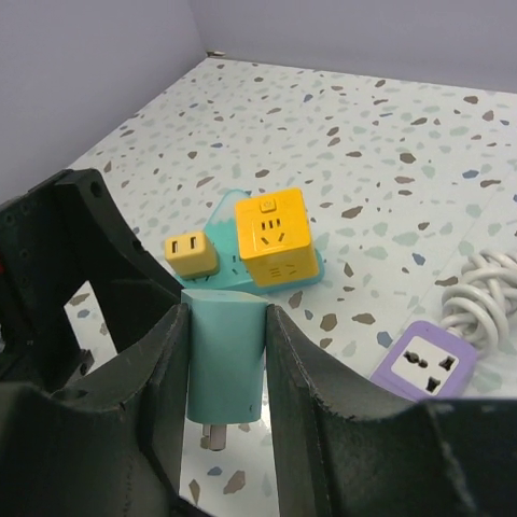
Can I get the width of the small yellow adapter seen at column 189, row 254 in inches? Tell me briefly.
Something like 1.8 inches.

I'm trying to figure out if the yellow cube socket seen at column 275, row 237 or the purple power strip seen at column 422, row 366 is closer to the camera. Which? Tell me briefly.
the purple power strip

What's the camera's distance to the teal plug seen at column 223, row 361 in inches? Tell me briefly.
I'd say 5.0 inches.

